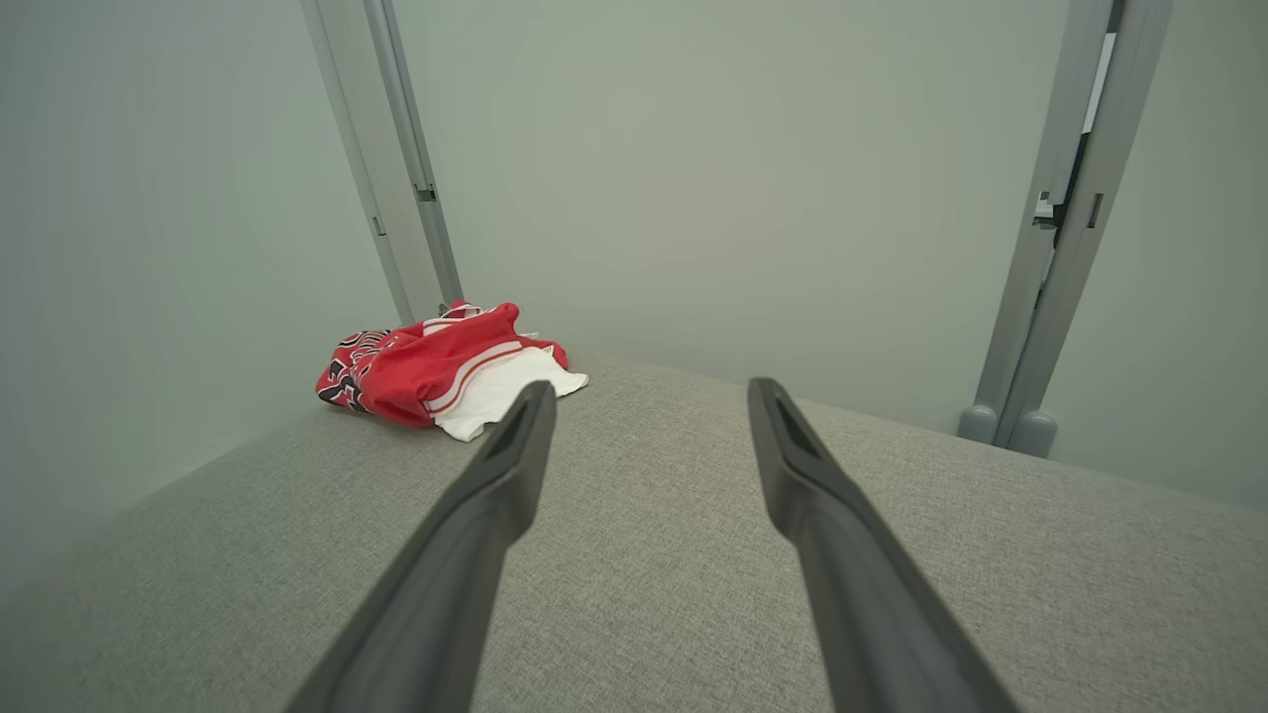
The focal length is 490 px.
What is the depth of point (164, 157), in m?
0.566
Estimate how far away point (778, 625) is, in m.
0.217
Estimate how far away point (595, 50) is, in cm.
61.8
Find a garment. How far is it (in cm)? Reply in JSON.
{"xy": [398, 374], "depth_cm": 36.4}
